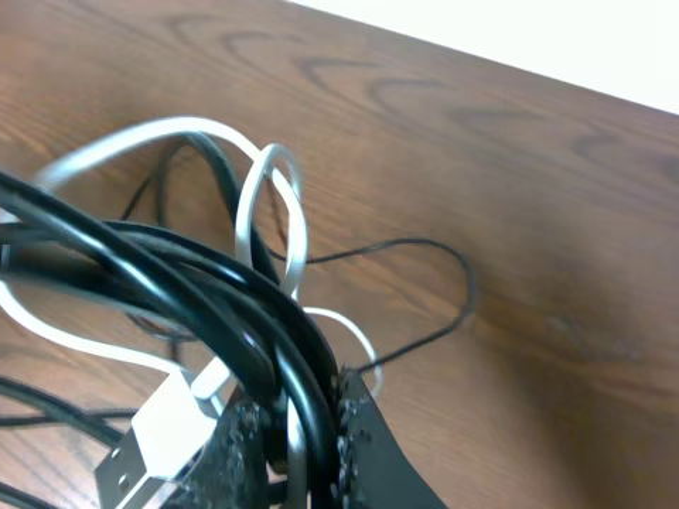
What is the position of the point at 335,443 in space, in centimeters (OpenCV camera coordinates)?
(-0.1, 3.1, 7.6)

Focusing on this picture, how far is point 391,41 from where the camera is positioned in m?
0.597

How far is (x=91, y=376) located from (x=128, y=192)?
0.651ft

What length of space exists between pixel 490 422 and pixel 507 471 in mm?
40

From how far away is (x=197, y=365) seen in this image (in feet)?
1.349

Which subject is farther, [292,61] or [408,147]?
[292,61]

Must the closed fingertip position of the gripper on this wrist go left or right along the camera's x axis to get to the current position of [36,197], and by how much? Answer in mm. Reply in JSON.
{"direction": "left", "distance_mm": 45}

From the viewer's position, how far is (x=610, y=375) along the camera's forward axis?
0.435 meters

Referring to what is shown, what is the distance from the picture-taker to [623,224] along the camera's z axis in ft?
1.647

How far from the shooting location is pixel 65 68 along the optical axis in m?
0.553

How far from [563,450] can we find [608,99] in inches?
15.99

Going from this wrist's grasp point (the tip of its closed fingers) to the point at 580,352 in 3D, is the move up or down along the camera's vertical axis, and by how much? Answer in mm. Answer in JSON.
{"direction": "down", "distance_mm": 55}

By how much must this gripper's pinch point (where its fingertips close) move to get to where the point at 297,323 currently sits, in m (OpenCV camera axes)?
(0.002, -0.020, 0.001)

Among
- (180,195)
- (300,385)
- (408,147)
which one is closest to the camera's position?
(300,385)

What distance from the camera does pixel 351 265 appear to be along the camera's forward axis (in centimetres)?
46.3

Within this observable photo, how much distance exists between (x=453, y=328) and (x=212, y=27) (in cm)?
48.6

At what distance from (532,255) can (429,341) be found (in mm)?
142

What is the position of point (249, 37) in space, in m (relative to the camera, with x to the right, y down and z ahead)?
(-0.118, -0.284, 0.589)

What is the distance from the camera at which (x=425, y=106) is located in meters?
0.555

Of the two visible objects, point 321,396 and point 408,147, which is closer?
point 321,396

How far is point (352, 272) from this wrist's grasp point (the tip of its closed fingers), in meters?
0.367

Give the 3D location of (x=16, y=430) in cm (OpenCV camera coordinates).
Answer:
(-28.6, 15.6, 37.6)

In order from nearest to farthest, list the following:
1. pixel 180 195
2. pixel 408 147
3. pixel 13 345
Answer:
pixel 13 345
pixel 180 195
pixel 408 147

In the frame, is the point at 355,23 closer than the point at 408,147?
No

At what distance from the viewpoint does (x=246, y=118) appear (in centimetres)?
53.4

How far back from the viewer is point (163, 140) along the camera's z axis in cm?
51.4

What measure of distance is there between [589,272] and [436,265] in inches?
5.86
